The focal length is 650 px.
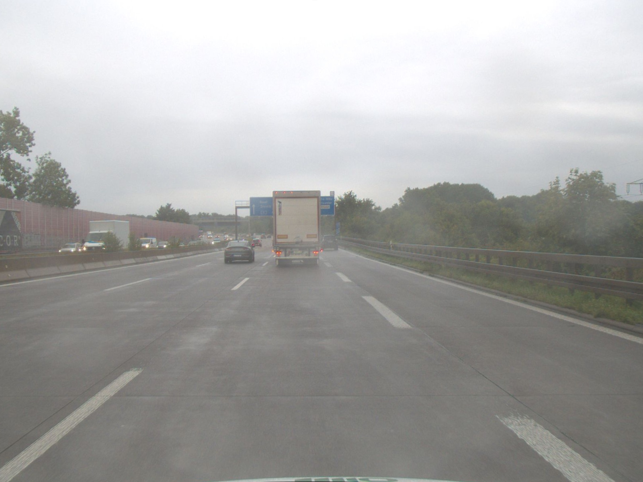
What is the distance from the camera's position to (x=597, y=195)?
83.9 ft

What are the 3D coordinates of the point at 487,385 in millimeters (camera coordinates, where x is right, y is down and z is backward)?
(1749, 1452, -6887)

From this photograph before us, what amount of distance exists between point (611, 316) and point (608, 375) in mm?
5312

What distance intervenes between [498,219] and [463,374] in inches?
2758

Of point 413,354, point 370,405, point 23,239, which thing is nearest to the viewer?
point 370,405

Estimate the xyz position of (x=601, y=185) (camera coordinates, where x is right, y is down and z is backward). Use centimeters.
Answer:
(1119, -211, -2607)

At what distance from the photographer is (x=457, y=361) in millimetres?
8216

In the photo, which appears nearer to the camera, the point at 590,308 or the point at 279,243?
the point at 590,308

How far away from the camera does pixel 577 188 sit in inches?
1003

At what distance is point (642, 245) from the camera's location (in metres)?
25.1

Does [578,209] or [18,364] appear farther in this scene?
[578,209]

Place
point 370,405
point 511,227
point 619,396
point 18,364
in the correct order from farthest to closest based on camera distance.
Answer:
point 511,227, point 18,364, point 619,396, point 370,405

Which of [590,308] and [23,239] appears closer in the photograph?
[590,308]

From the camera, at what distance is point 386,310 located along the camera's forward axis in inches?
547

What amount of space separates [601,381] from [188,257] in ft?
174

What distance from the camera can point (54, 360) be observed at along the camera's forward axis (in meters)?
8.22

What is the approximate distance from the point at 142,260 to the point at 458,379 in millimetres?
40113

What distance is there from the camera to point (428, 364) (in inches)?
319

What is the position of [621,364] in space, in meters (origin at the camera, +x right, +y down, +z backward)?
(3.66, 1.43, -7.97)

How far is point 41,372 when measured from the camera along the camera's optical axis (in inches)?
289

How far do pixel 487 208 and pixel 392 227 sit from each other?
13762mm

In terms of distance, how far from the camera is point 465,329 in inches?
427

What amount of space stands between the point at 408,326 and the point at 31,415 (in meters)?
7.15
